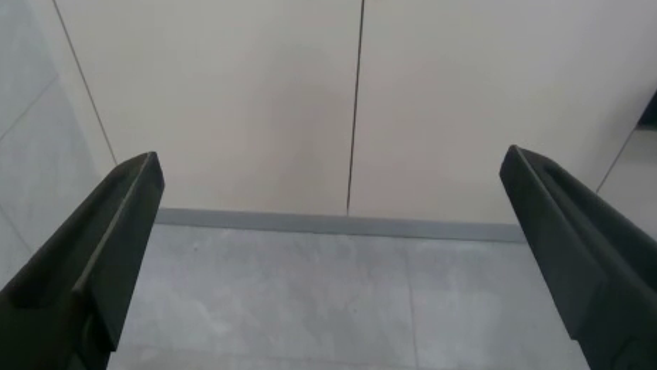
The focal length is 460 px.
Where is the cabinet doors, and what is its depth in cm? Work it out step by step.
Location: (273, 53)
Edges: (82, 70), (356, 70)
Size in the image = 356 − 82 = 274 px
Real size ≈ 40.7 cm
Depth = focal length × real size ÷ size in the image = 460 × 40.7 ÷ 274 = 68.3 cm
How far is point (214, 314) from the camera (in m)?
0.89
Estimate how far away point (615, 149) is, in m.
0.70
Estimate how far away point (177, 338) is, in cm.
85.1
